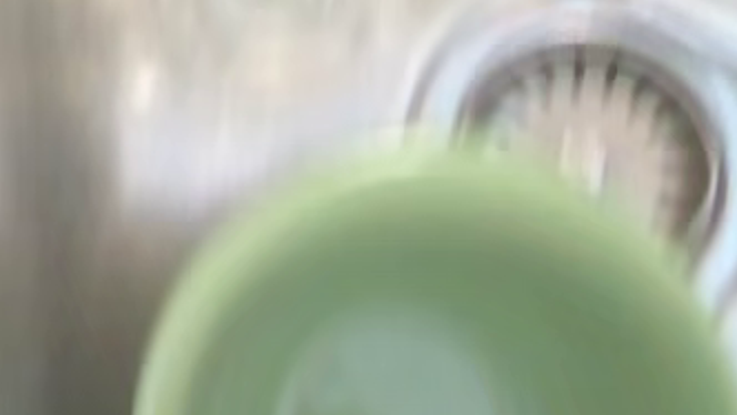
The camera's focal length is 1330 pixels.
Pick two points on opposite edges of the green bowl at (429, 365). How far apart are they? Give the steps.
Actual size ≈ 15.0 cm
Edge pixels: (147, 362), (729, 362)
Size in pixels = 729 - 147 = 582 px
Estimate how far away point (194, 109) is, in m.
0.433
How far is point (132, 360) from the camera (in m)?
0.423
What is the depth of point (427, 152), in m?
0.351
